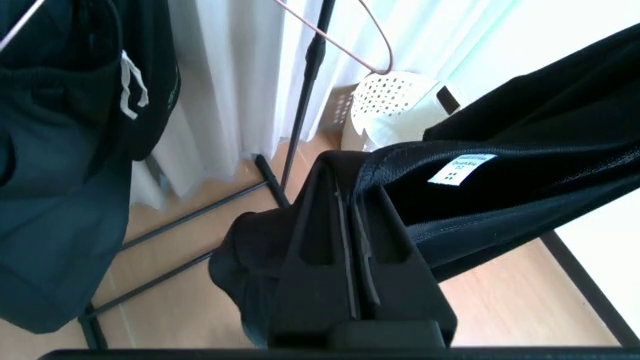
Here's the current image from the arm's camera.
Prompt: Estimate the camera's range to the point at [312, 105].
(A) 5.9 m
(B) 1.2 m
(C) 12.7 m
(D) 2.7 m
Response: B

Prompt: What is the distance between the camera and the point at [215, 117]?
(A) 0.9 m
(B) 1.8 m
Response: A

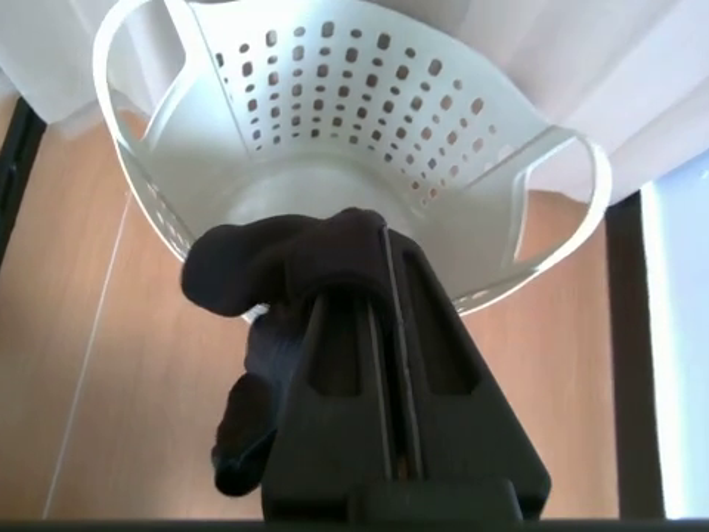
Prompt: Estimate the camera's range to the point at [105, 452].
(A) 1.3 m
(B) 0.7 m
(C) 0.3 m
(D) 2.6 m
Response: B

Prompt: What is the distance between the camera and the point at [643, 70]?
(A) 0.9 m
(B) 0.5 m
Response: B

